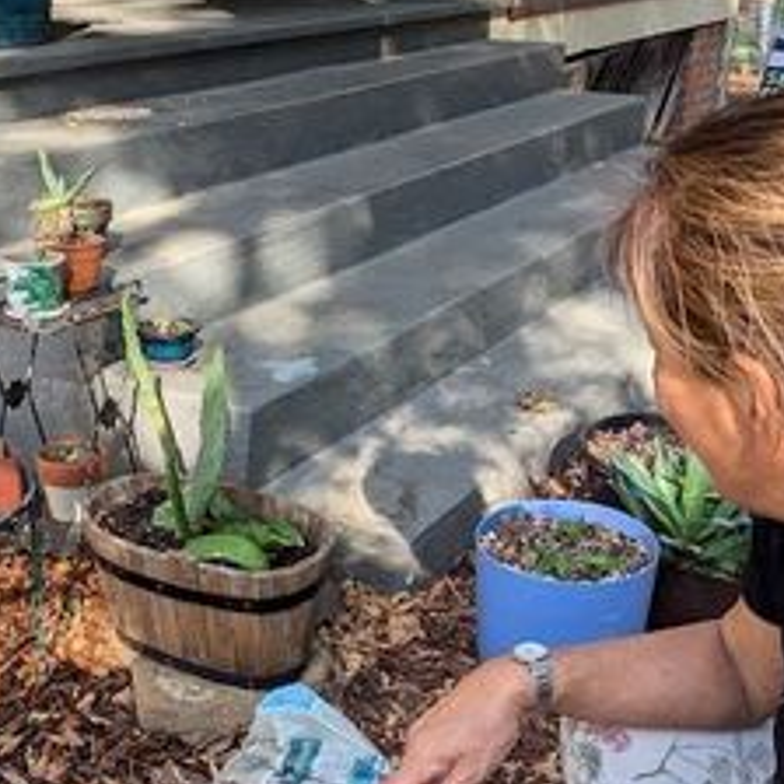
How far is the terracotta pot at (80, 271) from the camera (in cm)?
298.8
